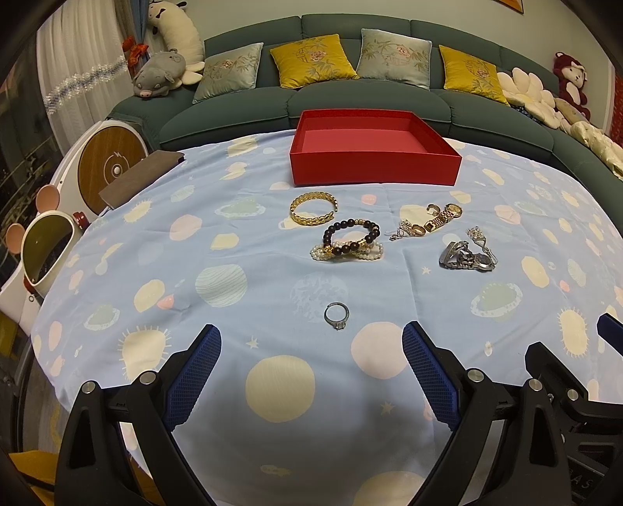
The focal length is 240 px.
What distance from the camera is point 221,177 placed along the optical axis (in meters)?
0.37

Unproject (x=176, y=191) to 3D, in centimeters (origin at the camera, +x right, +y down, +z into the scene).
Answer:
(-23.6, -12.2, 36.0)

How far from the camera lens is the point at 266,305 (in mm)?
203

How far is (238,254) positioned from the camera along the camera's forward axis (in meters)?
0.24

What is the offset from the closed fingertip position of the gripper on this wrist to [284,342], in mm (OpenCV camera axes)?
(-22, 28, 49)

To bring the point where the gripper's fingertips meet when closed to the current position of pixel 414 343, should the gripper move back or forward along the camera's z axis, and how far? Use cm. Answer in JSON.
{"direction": "back", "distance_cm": 3.3}

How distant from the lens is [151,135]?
0.94m

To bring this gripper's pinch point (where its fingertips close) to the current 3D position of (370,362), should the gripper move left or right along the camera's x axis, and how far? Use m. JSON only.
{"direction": "right", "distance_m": 0.043}

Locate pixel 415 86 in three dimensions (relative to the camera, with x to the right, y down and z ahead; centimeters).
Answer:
(54.8, -94.0, 95.4)

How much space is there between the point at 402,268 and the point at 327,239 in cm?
7.8

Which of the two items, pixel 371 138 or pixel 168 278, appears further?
pixel 371 138

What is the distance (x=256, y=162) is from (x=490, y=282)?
1.281ft

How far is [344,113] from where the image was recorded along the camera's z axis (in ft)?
1.43

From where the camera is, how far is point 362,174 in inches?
11.94

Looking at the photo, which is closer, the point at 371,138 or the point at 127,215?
the point at 127,215

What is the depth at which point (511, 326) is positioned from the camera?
15.8 centimetres

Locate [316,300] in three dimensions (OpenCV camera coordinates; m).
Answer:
(0.003, 0.033, 0.202)

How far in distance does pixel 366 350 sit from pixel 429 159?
254 millimetres

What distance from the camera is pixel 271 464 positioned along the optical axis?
0.382 feet

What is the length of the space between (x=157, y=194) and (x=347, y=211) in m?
0.35

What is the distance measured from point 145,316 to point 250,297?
4.57 inches

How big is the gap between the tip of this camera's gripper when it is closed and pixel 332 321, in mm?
62

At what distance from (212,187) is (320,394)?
327 millimetres

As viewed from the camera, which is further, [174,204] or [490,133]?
[490,133]

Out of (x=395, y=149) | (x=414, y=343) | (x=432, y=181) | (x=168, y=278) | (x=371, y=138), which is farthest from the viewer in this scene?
(x=371, y=138)

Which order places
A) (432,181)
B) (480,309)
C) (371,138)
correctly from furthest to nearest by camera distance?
(371,138) → (432,181) → (480,309)

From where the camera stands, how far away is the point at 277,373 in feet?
0.54
